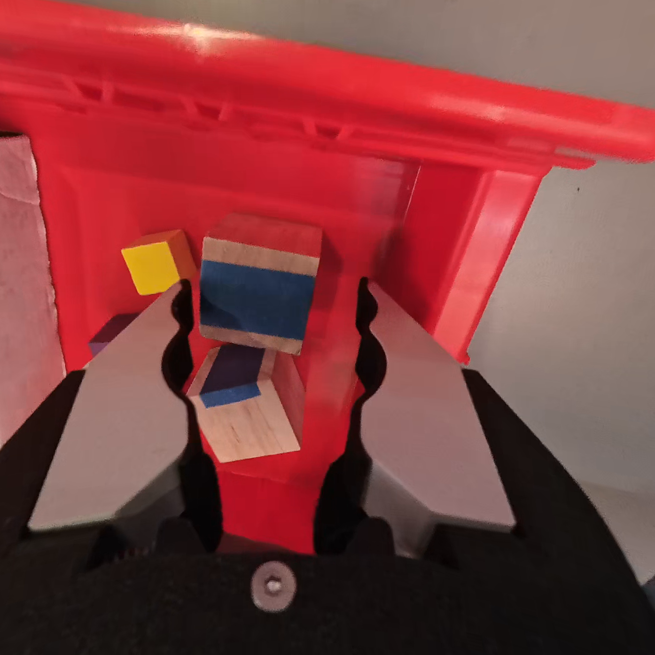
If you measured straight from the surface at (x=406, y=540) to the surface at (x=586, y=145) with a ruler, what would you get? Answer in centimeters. I get 6.7 cm.
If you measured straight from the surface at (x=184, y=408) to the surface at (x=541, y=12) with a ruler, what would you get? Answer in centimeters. I get 16.0 cm.
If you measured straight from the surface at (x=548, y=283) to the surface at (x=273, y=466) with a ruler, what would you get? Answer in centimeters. I get 16.8 cm.
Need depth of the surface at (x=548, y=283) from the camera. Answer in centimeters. The depth is 17.3 cm.
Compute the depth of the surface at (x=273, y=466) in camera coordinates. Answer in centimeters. The depth is 22.3 cm.
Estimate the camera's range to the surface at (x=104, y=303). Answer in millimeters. Depth: 170 mm.
